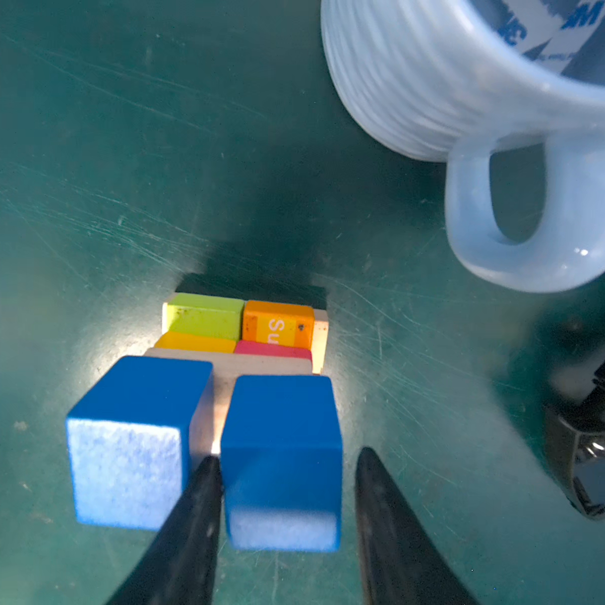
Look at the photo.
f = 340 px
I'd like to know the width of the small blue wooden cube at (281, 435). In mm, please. 28
